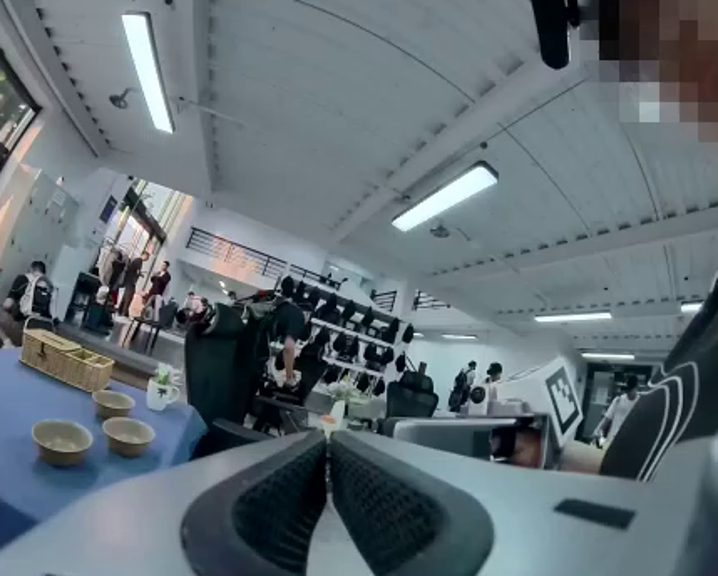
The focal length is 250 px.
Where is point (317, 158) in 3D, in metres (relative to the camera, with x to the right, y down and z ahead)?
(-0.401, -1.336, 2.420)

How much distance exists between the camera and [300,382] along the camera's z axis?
87.90 inches

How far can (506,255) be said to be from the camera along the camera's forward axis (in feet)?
10.449

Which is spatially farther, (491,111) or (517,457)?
(491,111)

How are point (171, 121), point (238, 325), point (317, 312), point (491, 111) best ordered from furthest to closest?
point (317, 312), point (171, 121), point (491, 111), point (238, 325)

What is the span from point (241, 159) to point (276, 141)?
0.633 metres

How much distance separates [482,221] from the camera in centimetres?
270.6

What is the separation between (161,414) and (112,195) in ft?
15.893

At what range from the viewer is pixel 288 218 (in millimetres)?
3546

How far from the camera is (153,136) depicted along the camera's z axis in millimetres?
2277

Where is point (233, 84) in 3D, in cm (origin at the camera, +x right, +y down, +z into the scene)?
(-99.0, -174.6, 165.3)

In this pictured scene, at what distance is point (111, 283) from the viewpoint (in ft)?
10.742

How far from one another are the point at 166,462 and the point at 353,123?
2.401 meters

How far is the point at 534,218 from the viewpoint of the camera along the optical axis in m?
2.393

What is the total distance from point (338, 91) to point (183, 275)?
164.72 inches

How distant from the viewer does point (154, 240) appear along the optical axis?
4.060 m

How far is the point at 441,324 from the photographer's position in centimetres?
486.0

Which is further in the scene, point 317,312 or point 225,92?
point 317,312

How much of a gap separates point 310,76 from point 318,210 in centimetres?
185.7

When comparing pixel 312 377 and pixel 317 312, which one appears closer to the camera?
pixel 312 377

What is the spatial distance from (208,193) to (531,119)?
3742 millimetres

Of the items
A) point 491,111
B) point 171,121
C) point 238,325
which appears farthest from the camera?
point 171,121

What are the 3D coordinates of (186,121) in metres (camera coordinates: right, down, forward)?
(-1.738, -1.801, 2.026)
